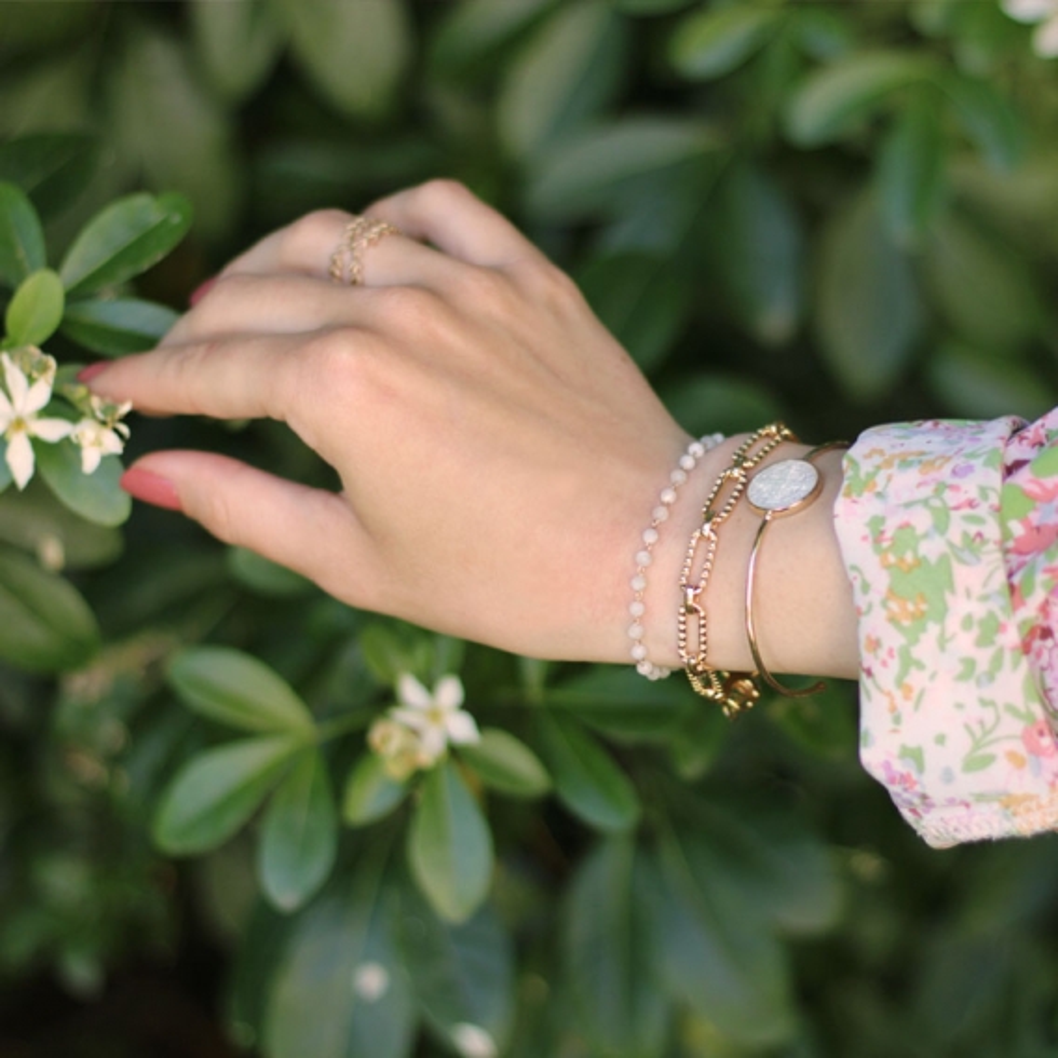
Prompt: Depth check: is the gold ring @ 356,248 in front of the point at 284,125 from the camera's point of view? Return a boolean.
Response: True

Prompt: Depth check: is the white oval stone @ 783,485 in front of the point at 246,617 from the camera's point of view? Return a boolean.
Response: True

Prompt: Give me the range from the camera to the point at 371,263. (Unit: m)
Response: Approx. 0.385 metres

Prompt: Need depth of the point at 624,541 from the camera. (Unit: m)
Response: Approx. 0.364 metres

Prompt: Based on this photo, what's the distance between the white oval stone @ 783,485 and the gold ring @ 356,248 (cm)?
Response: Approx. 10.6 centimetres

